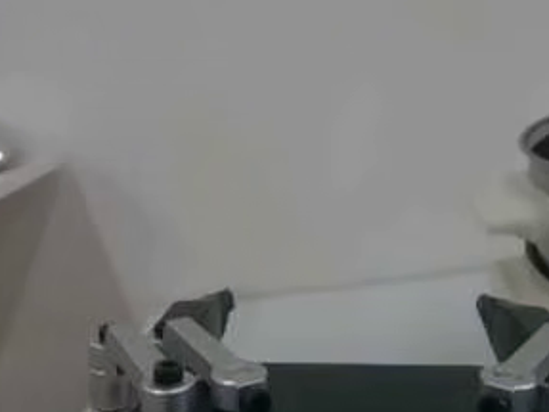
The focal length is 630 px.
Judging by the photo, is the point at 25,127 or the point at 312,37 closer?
the point at 312,37

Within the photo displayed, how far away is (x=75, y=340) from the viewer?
2.555 ft

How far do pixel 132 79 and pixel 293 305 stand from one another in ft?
0.990

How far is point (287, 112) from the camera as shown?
68.1cm

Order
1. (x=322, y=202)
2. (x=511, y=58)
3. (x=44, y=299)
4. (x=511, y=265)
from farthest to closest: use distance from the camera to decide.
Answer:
(x=44, y=299), (x=322, y=202), (x=511, y=58), (x=511, y=265)

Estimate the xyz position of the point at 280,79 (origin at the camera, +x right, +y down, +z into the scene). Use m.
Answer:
(0.007, -0.136, 0.673)

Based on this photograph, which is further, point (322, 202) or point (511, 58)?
point (322, 202)

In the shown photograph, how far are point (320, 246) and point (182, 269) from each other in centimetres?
16.0

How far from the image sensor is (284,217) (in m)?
0.712

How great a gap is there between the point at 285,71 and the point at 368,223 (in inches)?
7.50

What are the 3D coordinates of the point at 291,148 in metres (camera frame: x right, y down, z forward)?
(0.021, -0.064, 0.691)

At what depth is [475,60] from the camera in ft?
2.112

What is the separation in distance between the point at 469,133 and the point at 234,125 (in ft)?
0.843

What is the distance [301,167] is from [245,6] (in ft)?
0.599

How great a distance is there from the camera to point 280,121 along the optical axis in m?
0.685

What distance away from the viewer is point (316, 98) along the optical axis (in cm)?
67.4

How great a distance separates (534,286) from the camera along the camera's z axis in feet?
1.161

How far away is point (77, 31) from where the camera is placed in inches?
27.01

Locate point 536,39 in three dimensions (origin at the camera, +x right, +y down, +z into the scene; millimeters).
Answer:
(278, -176, 630)

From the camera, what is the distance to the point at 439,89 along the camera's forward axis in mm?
656

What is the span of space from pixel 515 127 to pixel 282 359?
13.56 inches

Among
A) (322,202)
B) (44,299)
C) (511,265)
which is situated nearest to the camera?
(511,265)
